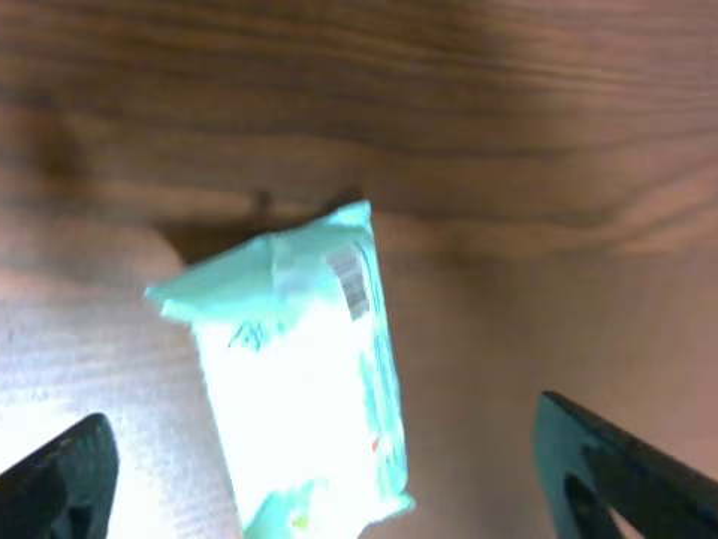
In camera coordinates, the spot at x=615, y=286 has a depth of 27.6 cm.
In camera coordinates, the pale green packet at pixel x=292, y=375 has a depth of 14.5 cm.
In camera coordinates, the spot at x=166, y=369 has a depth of 16.2 cm.
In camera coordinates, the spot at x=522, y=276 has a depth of 24.1 cm.
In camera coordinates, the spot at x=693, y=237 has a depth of 30.6 cm.
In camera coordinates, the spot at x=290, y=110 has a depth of 17.1 cm.
